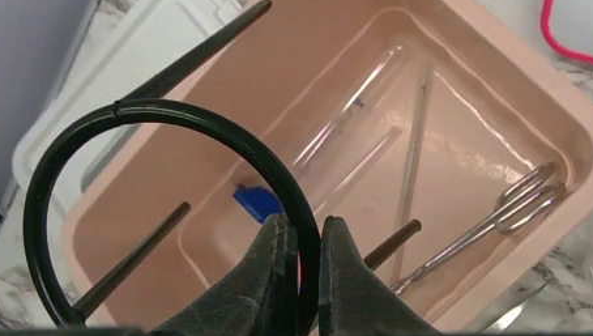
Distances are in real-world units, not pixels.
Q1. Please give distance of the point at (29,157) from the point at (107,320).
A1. Roughly 29.6 cm.

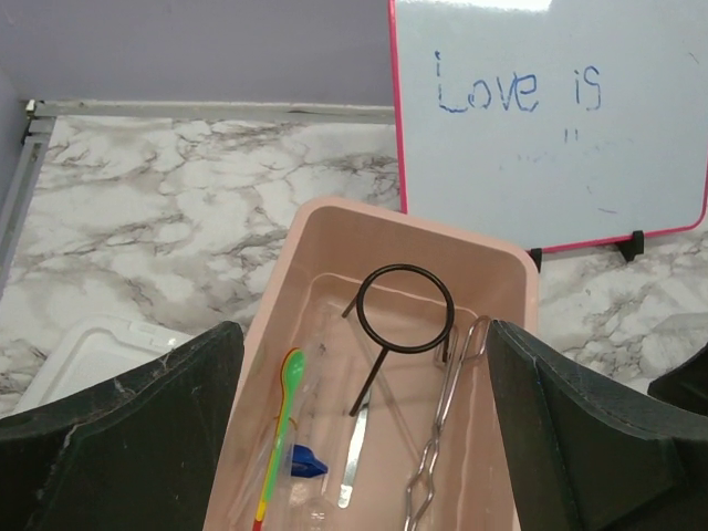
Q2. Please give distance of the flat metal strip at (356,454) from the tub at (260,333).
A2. Roughly 17.3 cm.

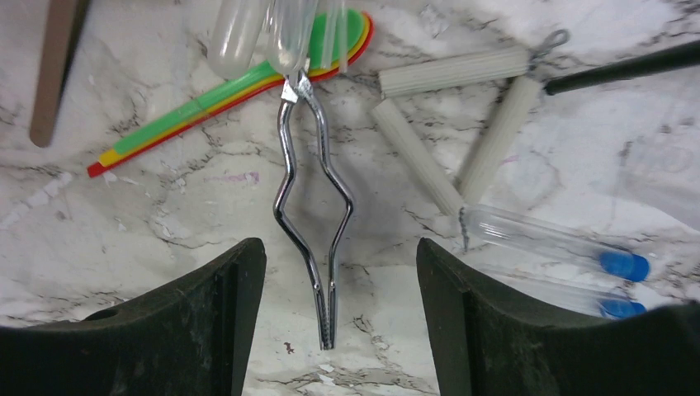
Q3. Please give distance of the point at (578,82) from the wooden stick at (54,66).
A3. Roughly 20.4 cm.

